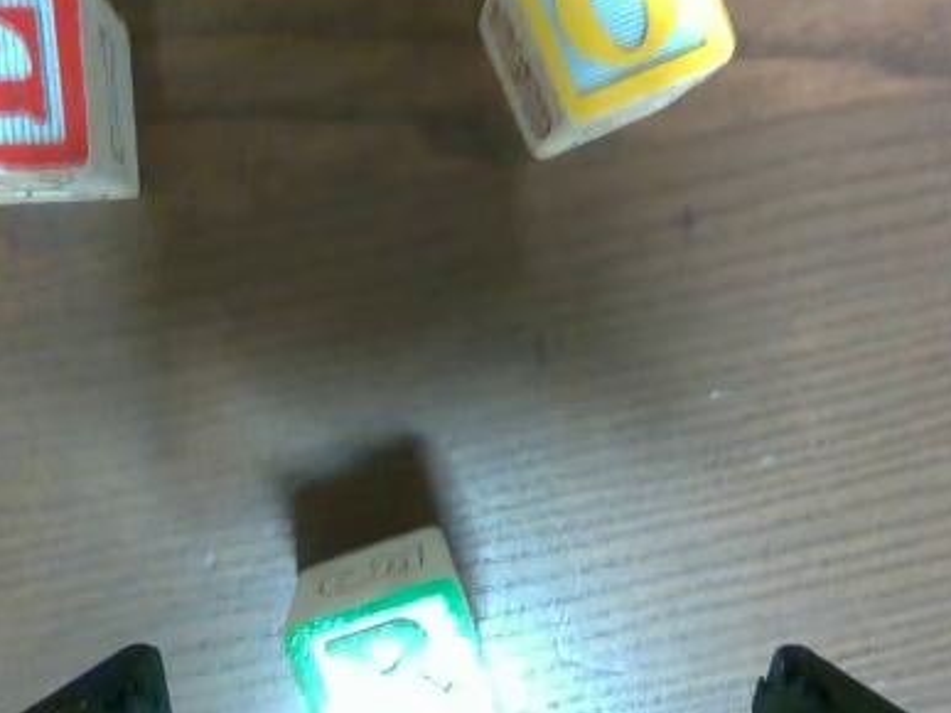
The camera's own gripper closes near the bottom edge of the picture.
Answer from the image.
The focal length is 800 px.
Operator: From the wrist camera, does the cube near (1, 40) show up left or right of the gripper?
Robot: left
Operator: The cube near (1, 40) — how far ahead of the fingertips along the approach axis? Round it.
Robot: roughly 5 cm
